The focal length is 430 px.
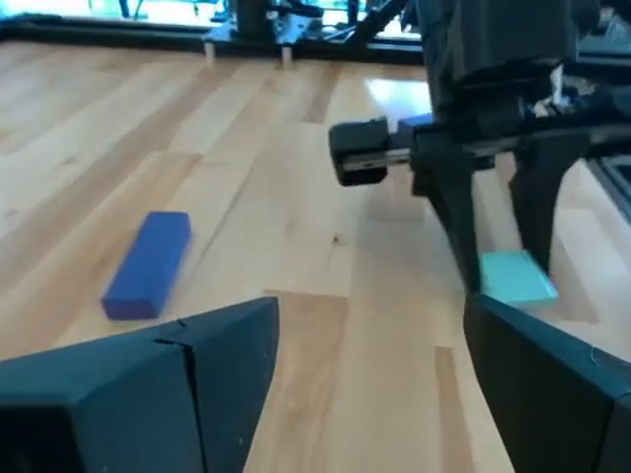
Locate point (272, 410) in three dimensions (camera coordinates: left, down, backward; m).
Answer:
(0.018, 0.073, -0.178)

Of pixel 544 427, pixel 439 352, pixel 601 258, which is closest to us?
pixel 544 427

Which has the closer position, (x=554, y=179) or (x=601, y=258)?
(x=554, y=179)

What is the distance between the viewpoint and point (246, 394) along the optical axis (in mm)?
81

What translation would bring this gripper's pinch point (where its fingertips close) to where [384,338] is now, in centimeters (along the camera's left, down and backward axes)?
(-2.0, 3.0, -10.1)

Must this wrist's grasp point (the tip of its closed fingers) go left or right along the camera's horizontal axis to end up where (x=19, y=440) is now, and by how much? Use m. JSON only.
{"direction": "left", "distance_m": 0.039}

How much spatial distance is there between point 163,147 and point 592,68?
53.6 cm

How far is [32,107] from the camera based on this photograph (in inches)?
17.27

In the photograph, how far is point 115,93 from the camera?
1.549 feet

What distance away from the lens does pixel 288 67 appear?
22.20 inches

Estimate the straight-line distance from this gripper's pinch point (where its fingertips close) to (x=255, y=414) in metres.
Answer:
0.038

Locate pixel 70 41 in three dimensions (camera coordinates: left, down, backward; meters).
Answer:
(0.355, -0.282, -0.627)

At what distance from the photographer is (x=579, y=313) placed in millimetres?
225

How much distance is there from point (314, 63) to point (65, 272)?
448 millimetres

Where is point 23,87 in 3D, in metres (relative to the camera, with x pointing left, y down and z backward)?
(0.325, -0.166, -0.483)

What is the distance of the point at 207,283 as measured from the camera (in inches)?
9.41

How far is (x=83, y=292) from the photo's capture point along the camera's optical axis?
9.13 inches

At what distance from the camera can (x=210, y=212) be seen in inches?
11.59

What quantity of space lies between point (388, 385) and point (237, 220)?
0.152 m

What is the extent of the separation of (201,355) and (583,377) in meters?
0.057

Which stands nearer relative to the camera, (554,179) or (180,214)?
(554,179)

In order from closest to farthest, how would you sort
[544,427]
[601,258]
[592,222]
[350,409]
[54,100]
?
[544,427] < [350,409] < [601,258] < [592,222] < [54,100]

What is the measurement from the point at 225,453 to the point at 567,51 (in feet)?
0.637

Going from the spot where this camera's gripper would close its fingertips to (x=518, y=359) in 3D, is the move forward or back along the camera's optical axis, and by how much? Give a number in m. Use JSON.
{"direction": "back", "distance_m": 0.031}

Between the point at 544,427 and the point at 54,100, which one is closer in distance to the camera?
the point at 544,427

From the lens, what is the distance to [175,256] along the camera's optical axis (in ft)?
0.795

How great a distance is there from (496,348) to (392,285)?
15.4 cm
